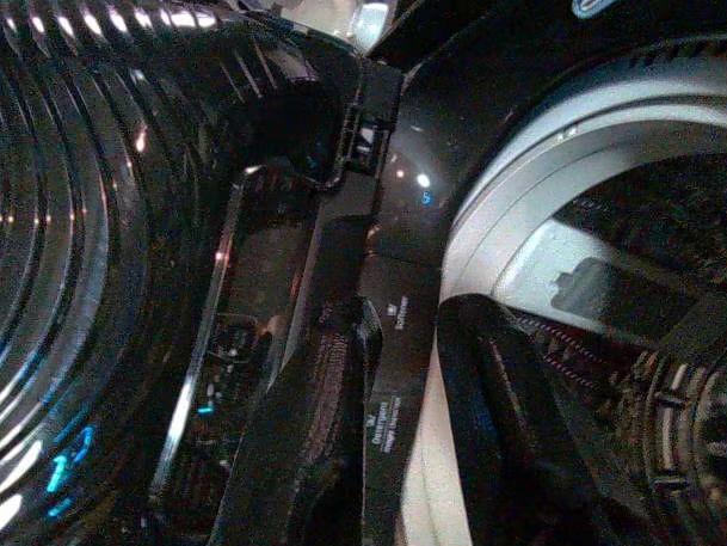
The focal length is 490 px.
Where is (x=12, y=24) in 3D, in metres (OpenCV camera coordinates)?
(-0.212, -0.150, 0.291)

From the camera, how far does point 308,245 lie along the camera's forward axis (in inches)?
14.04

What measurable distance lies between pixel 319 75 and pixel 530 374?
339 millimetres

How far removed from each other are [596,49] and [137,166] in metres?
0.299

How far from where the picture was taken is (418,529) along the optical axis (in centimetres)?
41.1

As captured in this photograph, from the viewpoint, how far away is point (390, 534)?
395 mm

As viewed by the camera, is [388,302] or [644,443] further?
[644,443]

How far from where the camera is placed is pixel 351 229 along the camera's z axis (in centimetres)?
37.5

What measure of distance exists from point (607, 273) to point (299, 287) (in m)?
0.386

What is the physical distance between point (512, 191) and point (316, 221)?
18.4cm

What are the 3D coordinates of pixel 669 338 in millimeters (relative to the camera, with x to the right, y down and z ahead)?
(387, 83, 609)

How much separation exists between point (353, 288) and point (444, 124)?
14.9 centimetres

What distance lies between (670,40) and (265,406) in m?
0.316

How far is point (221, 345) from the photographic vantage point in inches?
12.99

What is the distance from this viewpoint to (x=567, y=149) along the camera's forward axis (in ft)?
1.276

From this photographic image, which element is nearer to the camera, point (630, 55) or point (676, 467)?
point (630, 55)

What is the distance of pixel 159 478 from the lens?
317 millimetres

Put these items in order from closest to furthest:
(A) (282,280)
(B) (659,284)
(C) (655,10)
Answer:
(C) (655,10)
(A) (282,280)
(B) (659,284)

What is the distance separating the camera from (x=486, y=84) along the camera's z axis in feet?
1.181

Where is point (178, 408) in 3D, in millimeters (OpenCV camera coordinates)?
(-123, 90, 323)

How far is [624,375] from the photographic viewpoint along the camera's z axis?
2.095 feet

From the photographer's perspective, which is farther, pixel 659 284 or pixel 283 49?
pixel 659 284

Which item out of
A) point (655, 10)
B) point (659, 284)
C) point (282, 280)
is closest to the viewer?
point (655, 10)
